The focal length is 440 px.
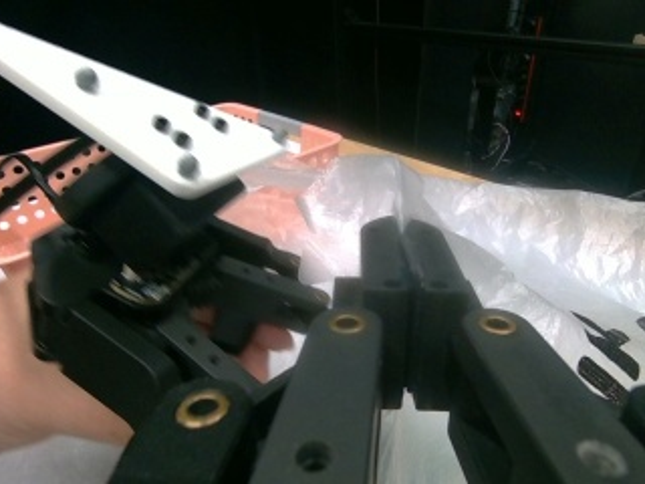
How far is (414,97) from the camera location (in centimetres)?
144.6

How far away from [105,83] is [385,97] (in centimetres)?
146.0

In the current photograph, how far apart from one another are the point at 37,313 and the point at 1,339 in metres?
0.023

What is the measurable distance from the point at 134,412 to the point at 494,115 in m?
1.976

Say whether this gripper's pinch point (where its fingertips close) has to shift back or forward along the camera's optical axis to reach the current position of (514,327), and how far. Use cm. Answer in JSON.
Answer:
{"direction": "back", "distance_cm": 4.1}

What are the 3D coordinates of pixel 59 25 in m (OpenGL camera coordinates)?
(-0.572, 0.474, -1.008)

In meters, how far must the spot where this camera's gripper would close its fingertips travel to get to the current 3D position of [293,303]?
0.084

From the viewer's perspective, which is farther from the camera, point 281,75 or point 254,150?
point 281,75

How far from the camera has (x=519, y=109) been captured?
1.826 meters

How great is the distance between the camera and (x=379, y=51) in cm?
141.3

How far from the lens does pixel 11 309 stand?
15.0 cm

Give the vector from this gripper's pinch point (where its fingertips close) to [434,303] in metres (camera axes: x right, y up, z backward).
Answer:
(0.001, -0.005, 0.034)

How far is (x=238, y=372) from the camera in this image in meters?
0.143

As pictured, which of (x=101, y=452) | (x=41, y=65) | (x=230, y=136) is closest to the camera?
(x=41, y=65)

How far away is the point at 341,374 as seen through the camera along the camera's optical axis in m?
0.061

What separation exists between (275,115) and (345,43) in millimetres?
1074

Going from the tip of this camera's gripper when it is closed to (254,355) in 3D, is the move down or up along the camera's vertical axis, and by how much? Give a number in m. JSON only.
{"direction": "down", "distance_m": 0.046}

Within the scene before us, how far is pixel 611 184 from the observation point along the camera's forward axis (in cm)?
155.3

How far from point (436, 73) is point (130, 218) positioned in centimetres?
150.4

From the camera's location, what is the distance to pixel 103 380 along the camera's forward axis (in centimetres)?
13.4

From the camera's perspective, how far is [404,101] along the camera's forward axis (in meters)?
1.467

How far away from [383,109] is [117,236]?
1474 millimetres

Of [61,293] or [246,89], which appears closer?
[61,293]

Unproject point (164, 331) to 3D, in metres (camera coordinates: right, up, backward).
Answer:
(-0.050, -0.029, -0.144)

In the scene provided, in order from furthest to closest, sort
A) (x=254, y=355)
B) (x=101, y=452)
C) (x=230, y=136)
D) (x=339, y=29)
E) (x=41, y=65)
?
(x=339, y=29) → (x=101, y=452) → (x=254, y=355) → (x=230, y=136) → (x=41, y=65)

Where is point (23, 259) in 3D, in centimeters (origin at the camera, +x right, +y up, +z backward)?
(-17.6, -1.0, -27.4)

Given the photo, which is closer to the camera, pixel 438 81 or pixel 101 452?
pixel 101 452
